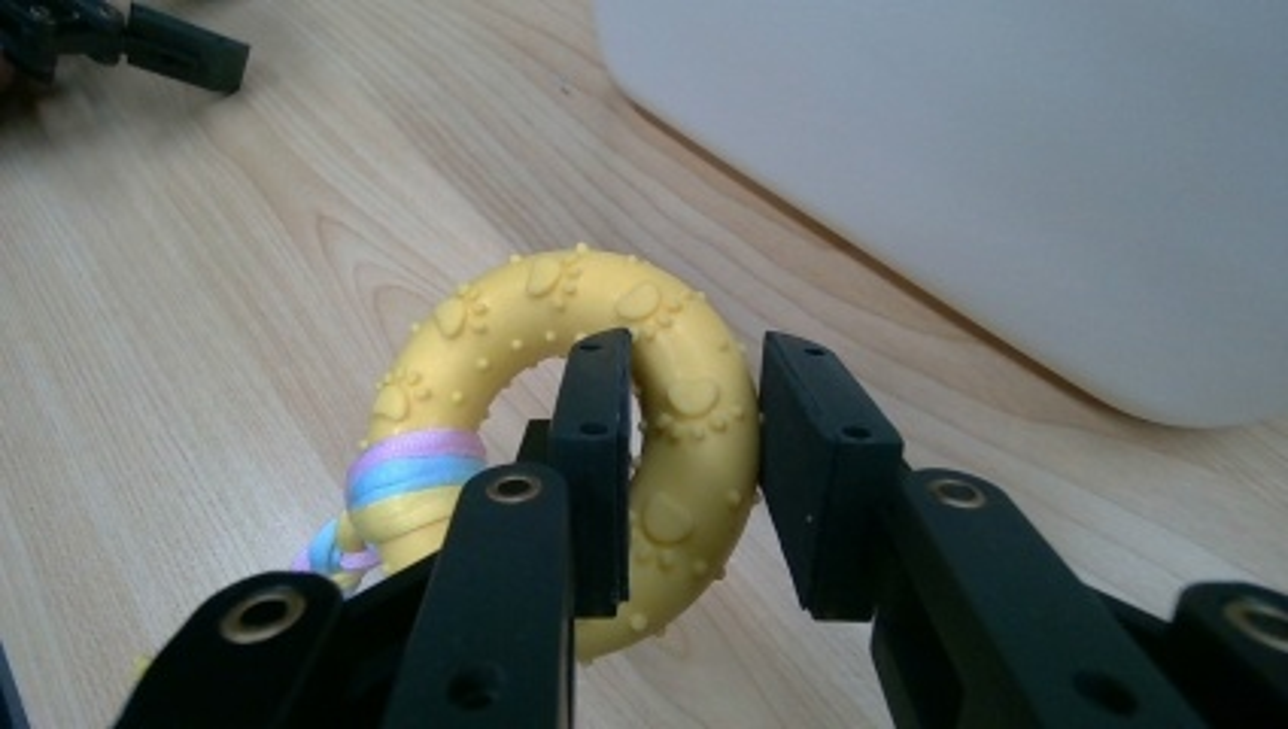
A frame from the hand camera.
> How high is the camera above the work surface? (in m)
The camera is at 0.177 m.
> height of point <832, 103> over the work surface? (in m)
Its height is 0.054 m.
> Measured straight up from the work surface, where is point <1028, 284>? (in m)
It's 0.033 m up.
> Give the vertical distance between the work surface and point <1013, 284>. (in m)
It's 0.031 m up.
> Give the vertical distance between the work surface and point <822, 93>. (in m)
Its height is 0.056 m.
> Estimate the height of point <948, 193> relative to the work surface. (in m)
It's 0.047 m up.
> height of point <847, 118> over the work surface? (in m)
It's 0.052 m up.
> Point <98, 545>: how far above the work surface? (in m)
It's 0.000 m up.
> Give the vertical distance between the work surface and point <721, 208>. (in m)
Its height is 0.000 m.
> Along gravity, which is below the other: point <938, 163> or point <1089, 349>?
It's point <1089, 349>.
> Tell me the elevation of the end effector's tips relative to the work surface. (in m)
I'd estimate 0.075 m.
